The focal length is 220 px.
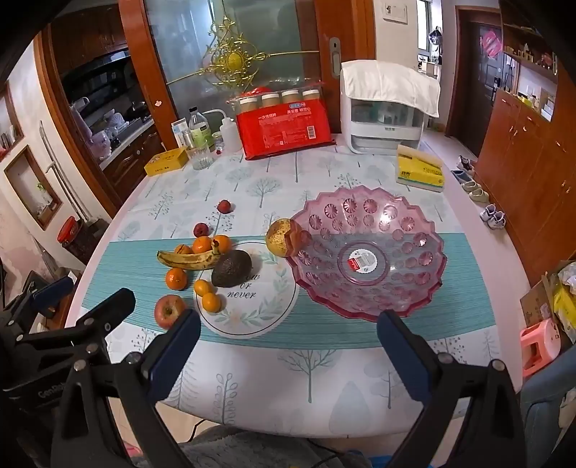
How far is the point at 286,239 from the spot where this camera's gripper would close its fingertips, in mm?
235

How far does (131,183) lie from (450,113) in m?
3.848

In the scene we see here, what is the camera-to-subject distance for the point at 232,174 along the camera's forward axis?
24.83 inches

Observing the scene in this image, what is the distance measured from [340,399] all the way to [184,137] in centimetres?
94.0

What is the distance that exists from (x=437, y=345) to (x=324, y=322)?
20.1 cm

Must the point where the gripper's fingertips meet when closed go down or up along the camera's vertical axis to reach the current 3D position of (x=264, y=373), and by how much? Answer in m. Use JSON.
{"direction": "down", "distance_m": 0.155}

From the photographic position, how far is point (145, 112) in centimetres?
149.8

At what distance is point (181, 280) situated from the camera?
38.4 cm

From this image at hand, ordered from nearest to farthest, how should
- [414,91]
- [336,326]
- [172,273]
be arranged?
1. [336,326]
2. [172,273]
3. [414,91]

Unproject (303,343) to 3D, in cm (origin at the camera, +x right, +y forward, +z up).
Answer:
(2.3, 31.8, -15.0)

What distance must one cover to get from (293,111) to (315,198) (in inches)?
12.13

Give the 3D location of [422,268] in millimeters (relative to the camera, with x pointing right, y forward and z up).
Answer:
(227, 325, -36)

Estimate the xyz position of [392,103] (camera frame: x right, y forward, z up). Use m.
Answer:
(0.294, 0.474, 0.407)

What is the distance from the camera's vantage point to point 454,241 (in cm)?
39.1

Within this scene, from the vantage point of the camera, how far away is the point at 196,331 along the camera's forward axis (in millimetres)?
107

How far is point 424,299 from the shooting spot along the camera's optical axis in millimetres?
262

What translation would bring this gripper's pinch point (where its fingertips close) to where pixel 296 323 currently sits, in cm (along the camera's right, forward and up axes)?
(1.2, 21.1, -8.7)

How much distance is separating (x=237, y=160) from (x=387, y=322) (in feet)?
2.314

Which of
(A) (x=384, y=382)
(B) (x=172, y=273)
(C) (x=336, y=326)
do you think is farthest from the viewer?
(B) (x=172, y=273)

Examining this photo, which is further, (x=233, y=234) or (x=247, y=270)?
(x=233, y=234)

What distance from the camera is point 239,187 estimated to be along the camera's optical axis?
1.910 ft

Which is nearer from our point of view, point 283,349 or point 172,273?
point 283,349

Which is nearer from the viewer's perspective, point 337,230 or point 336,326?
point 336,326

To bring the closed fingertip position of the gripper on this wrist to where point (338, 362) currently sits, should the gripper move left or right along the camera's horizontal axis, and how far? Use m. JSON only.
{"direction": "right", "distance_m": 0.074}

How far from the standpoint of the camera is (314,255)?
1.256 ft

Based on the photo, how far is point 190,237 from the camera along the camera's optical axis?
0.487 meters

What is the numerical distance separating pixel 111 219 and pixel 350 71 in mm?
1683
